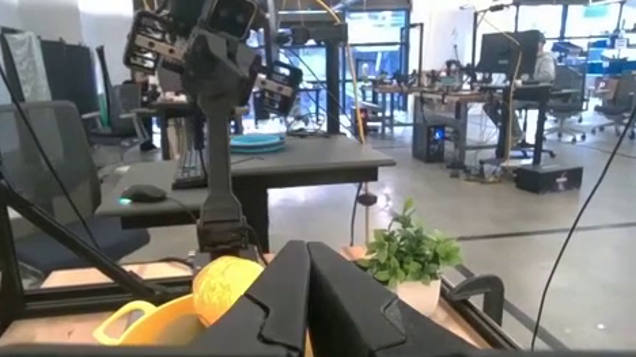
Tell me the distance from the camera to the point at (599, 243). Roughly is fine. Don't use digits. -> three hundred seven centimetres
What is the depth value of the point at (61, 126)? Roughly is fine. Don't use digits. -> one hundred ninety-six centimetres
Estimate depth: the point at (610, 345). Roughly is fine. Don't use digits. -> two hundred three centimetres
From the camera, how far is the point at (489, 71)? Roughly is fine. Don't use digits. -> four hundred seventeen centimetres
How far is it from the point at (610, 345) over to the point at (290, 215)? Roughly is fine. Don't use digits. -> two hundred twenty centimetres
